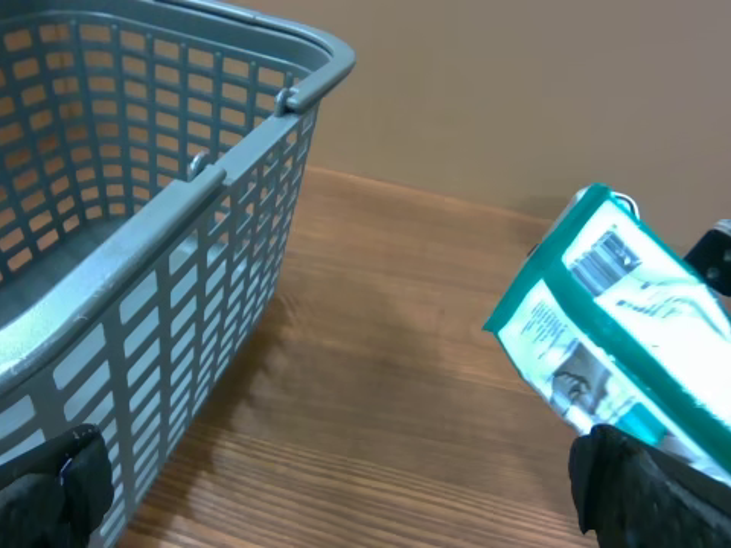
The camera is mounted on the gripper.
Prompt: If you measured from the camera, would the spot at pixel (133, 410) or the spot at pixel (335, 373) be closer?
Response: the spot at pixel (133, 410)

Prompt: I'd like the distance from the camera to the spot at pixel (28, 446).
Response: ~17.3 centimetres

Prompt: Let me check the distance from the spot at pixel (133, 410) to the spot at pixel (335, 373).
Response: ~26.3 centimetres

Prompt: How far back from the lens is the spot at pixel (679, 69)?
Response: ~66.3 centimetres

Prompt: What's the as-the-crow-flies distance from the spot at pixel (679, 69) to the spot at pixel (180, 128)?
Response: ~63.9 centimetres

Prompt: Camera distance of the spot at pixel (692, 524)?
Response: ~6.8 centimetres

